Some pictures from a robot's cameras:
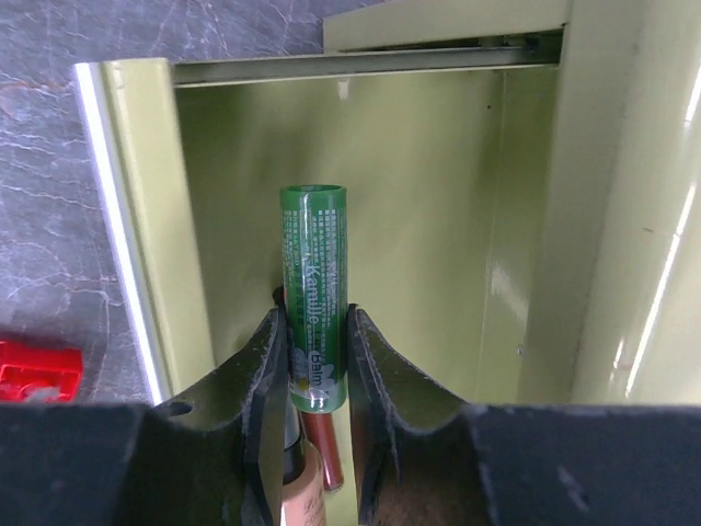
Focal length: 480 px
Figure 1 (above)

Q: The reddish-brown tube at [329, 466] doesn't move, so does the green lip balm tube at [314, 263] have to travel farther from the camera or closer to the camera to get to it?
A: farther
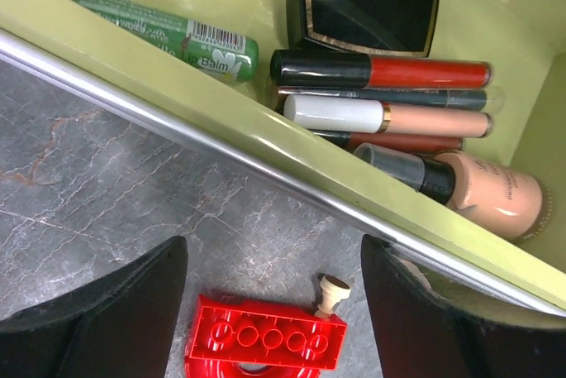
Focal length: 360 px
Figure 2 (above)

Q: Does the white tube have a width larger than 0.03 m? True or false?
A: false
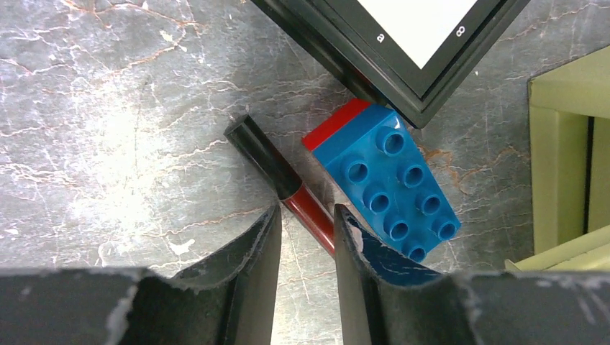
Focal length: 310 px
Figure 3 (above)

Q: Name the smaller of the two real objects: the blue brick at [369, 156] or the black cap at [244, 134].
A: the black cap
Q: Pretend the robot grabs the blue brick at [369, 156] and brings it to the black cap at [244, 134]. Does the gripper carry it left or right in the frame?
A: left
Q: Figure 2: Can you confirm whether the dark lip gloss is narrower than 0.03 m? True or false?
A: true
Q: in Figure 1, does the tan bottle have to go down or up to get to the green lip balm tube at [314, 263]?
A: up
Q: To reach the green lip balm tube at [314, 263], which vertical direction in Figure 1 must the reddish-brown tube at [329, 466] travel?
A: up
